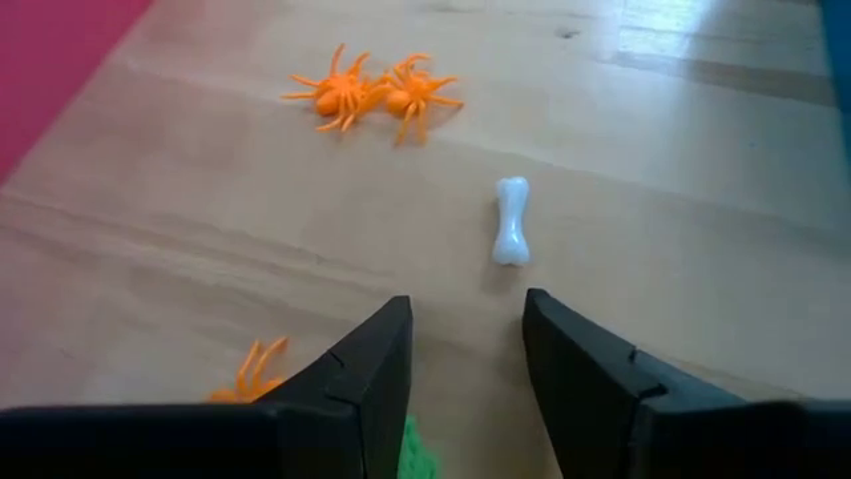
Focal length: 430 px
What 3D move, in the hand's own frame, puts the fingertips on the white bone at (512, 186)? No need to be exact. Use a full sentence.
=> In the end effector's own frame, reaching the white bone at (512, 186) takes a move of 1 cm right, 3 cm up and 2 cm forward.
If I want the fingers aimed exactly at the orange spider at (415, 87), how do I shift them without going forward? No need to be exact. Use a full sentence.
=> The planar move that aligns the end effector with the orange spider at (415, 87) is 2 cm left and 5 cm up.
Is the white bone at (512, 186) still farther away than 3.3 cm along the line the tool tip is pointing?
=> No
